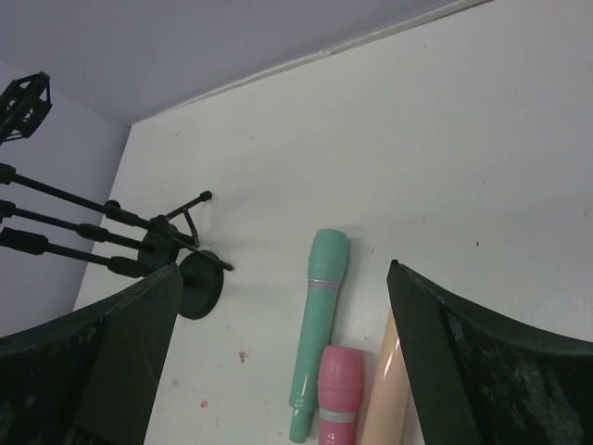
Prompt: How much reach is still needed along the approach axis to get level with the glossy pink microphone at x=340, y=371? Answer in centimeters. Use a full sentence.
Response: Counting only the direction the gripper points, the glossy pink microphone at x=340, y=371 is ahead of the jaw tips by 4.0 cm.

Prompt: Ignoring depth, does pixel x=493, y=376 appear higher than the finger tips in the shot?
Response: No.

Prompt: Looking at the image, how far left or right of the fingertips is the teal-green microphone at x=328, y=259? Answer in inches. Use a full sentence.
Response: Seen from the wrist camera, the teal-green microphone at x=328, y=259 is offset from the fingertips by 1.6 in to the right.

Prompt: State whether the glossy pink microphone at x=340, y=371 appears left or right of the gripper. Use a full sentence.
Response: The glossy pink microphone at x=340, y=371 is positioned to the gripper's right.

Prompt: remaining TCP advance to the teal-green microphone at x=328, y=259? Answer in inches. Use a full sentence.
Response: The forward distance from the fingertips along the gripper's axis to the teal-green microphone at x=328, y=259 is 6.1 in.

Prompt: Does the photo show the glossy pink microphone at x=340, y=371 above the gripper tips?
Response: No.

